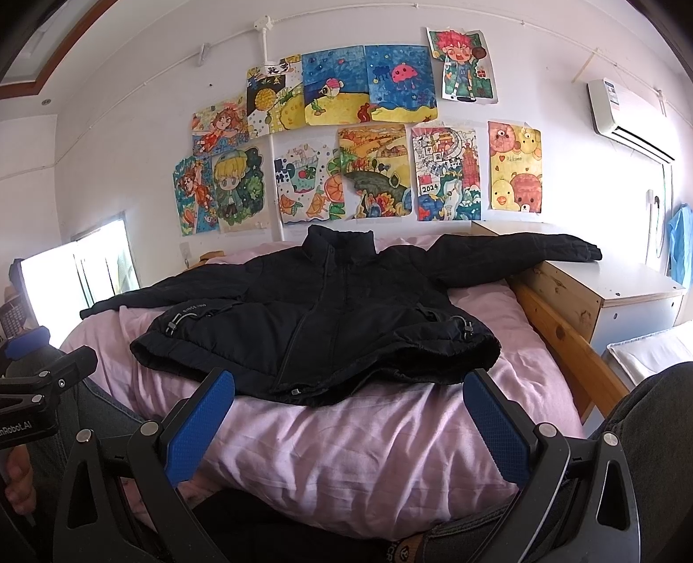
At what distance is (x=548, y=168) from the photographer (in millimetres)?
807

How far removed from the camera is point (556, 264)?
17.46 inches

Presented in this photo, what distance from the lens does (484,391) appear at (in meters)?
0.088

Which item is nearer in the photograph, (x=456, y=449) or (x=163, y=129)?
(x=456, y=449)

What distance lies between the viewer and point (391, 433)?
25.2 centimetres

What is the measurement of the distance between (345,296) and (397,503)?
48.6 centimetres

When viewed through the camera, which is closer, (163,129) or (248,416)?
(248,416)

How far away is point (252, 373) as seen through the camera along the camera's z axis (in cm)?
33.3

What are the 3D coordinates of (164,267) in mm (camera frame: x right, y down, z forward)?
(-1000, -83, 1253)

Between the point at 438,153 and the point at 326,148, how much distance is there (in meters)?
0.417

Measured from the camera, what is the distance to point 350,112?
0.859 meters

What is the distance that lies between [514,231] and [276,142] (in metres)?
0.930

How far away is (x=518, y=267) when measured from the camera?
0.539 meters

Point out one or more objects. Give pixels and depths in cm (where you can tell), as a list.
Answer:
- bed (344, 453): 24.3 cm
- black jacket (308, 321): 48.2 cm
- wooden cabinet (610, 294)

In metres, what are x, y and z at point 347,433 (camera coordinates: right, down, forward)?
(0.000, 0.163, 0.261)

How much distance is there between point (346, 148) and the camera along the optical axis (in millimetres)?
928

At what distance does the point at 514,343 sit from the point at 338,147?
2.854ft

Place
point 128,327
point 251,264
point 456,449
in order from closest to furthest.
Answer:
1. point 456,449
2. point 128,327
3. point 251,264
